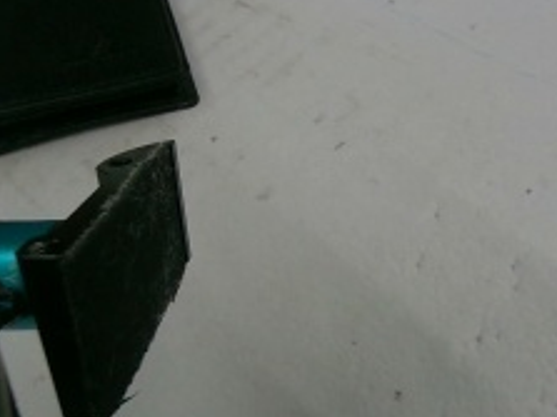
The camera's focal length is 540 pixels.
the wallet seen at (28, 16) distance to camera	8.6 inches.
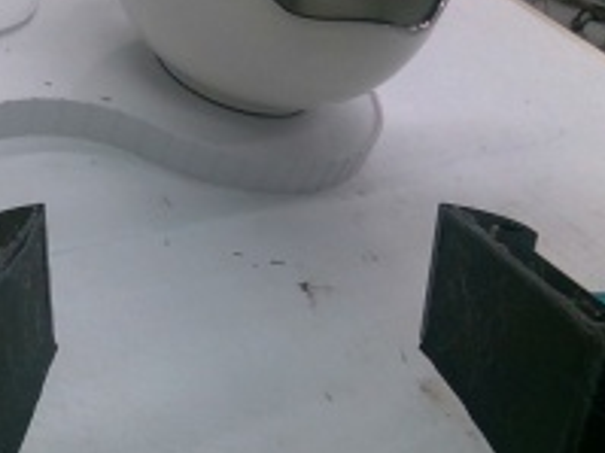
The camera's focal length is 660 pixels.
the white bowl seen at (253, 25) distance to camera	9.0 inches.
